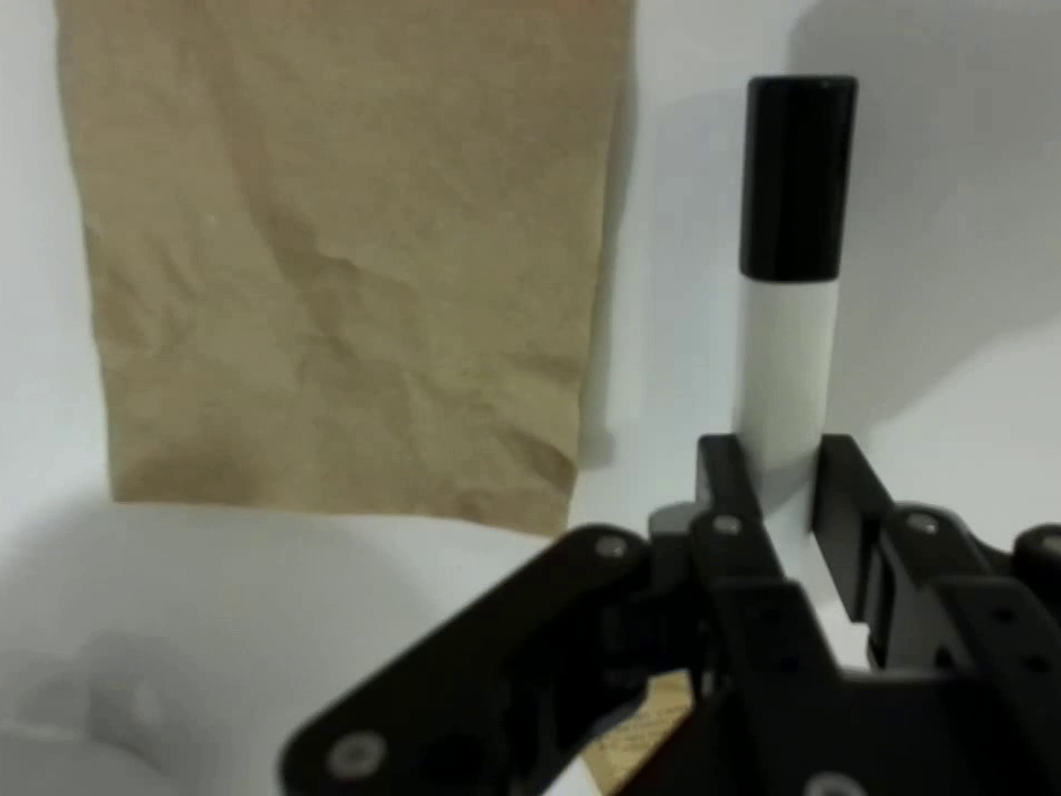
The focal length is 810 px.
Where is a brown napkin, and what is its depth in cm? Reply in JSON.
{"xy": [356, 254], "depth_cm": 16.1}
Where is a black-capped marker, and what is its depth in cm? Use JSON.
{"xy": [795, 199], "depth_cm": 13.8}
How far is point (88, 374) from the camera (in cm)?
17.3
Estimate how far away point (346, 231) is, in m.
0.159
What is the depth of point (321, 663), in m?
0.207
